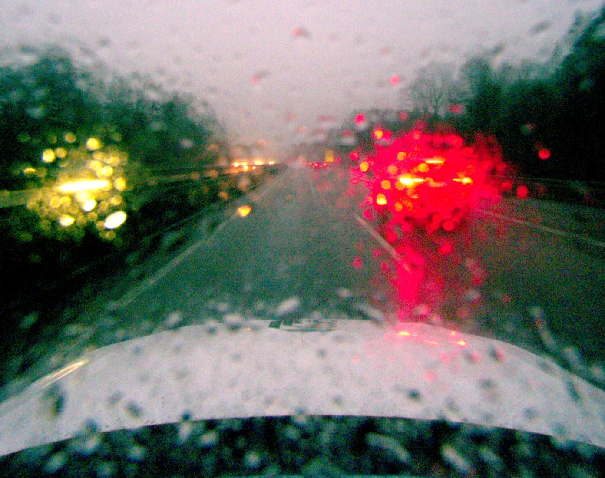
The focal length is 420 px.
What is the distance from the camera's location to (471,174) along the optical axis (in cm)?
893

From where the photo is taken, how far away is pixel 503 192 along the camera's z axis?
883 centimetres

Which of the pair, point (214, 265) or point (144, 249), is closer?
point (214, 265)

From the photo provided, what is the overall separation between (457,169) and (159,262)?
6199mm

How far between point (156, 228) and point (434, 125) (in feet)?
20.8

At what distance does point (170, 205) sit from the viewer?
43.5ft

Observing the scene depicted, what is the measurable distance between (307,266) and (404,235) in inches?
121

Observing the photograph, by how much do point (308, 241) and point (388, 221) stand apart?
9.65 ft

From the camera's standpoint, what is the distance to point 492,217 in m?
8.97

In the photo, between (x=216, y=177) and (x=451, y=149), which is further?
(x=216, y=177)

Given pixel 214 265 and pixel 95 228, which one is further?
pixel 95 228

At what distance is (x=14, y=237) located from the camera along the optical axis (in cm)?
546

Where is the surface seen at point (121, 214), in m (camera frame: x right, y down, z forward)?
(-4.20, -0.57, 9.81)

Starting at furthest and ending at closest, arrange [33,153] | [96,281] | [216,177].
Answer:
[33,153] → [216,177] → [96,281]

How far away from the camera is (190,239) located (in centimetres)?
847

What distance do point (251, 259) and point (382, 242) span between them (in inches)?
101

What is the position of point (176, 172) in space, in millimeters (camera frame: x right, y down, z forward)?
(-4051, -2092, 13408)

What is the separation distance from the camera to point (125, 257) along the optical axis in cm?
709

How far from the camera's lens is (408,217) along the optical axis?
30.1 feet

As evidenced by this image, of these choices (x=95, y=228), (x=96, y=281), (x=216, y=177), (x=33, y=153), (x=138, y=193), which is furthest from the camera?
(x=33, y=153)

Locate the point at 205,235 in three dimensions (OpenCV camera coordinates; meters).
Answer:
(-2.03, -0.09, 8.94)

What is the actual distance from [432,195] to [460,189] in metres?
0.59

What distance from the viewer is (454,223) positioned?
8921 mm
